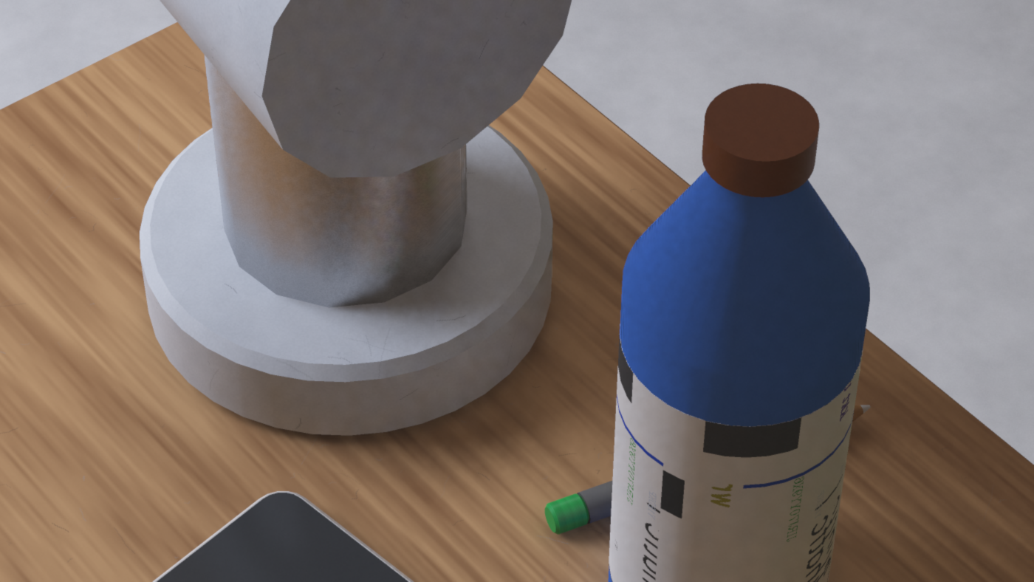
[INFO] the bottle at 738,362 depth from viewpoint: 0.692 meters.
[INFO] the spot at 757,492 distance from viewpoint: 0.729 meters.
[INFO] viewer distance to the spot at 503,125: 0.969 meters.
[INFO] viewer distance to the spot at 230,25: 0.744 meters.
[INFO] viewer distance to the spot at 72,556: 0.829 meters.
